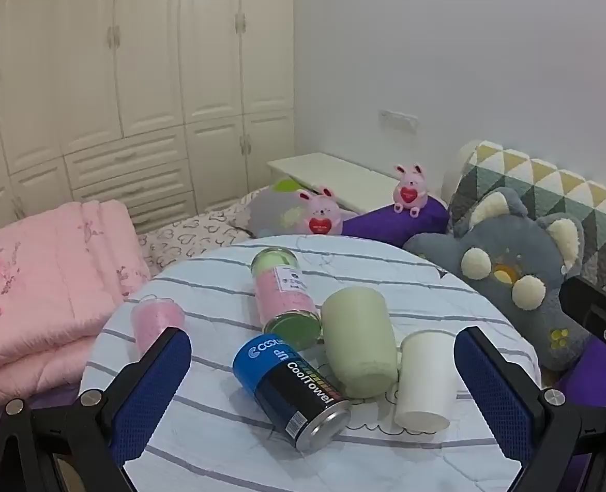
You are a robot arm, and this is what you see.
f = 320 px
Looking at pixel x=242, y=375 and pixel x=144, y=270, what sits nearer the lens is pixel x=242, y=375.
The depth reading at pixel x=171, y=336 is 10.0 centimeters.
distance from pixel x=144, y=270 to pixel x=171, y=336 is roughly 101.7 centimeters
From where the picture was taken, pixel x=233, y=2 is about 152.5 centimeters away.
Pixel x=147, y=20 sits 132.4 centimeters from the camera.
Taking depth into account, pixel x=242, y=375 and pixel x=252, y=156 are 199.2 centimeters apart.
